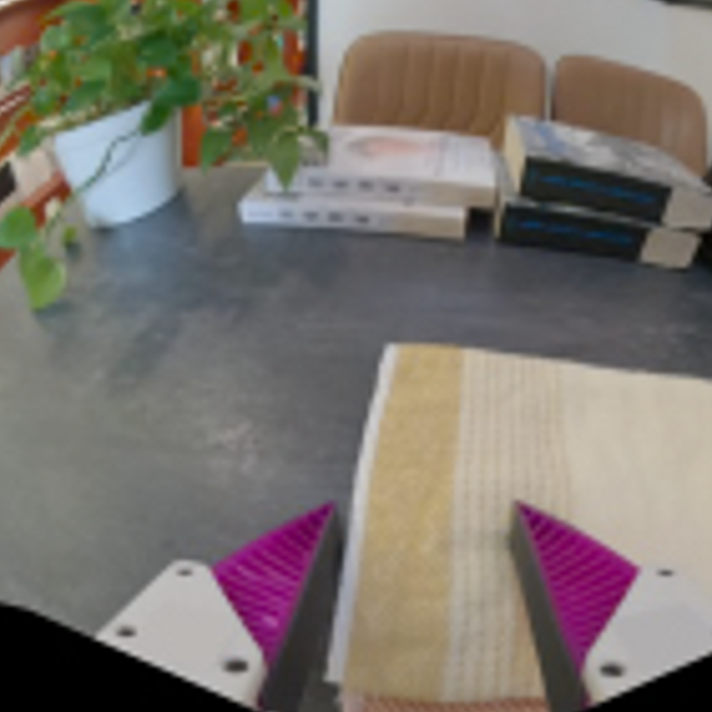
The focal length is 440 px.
### In this photo, does the spot at [613, 517] lie less than 30 centimeters from the point the shot was taken from?
yep

### Which is nearer to the camera, would you say: the white pot at [118, 159] or the spot at [63, 426]?
spot at [63, 426]

### How far is it from the spot at [295, 361] over to the grey floor at [159, 406]? [cm] No need to be exact. Digits only.
9

### From the camera's point of view, how much farther is the spot at [689, 138] than the grey floor at [159, 406]? [cm] No need to be exact. Digits only.
45

### Going by depth from the camera, is the spot at [451, 446] the nearer one relative to the spot at [573, 204]?
yep

### How far apart are the white pot at [118, 159] and the spot at [689, 138] in real space, point to point? [cm] No need to be exact. Digits only.
111

